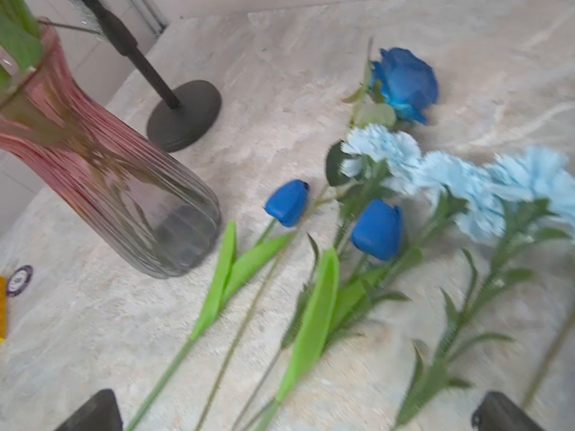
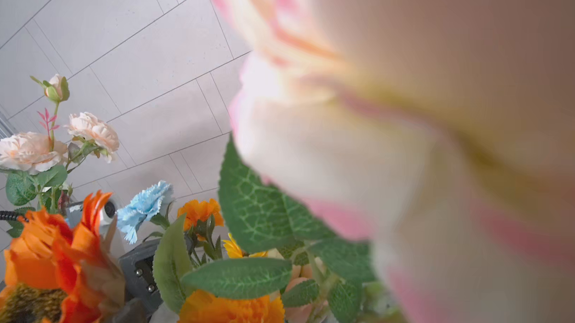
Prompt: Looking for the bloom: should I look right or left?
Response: Left

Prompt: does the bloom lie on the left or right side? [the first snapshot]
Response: Right

